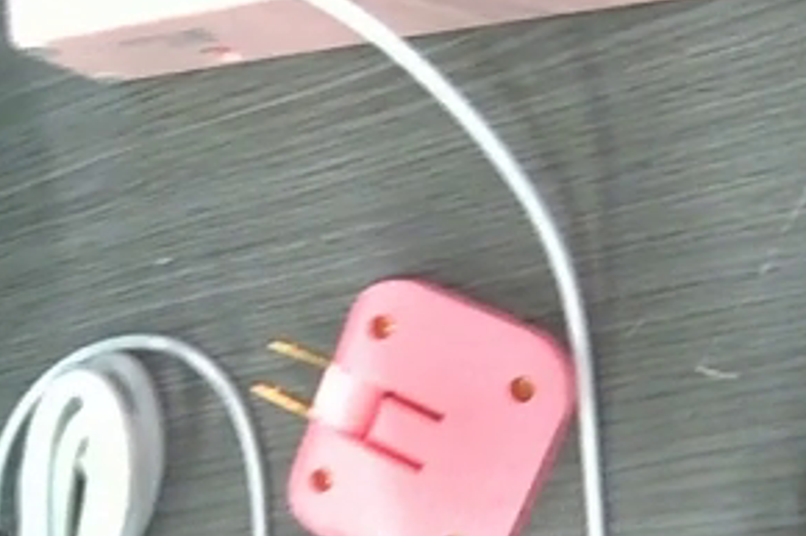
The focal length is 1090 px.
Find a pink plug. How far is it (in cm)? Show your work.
Pixel: (440, 409)
Edges: (318, 386), (535, 487)
Span in the image = √((535 - 318)² + (487 - 386)²) = 239 px
Real span ≈ 5.6 cm
Distance = focal length × real span / span in the image = 1090 × 5.6 / 239 = 25.5 cm
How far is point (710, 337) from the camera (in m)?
0.235
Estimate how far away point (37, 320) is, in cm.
31.7
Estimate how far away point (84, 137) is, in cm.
30.4
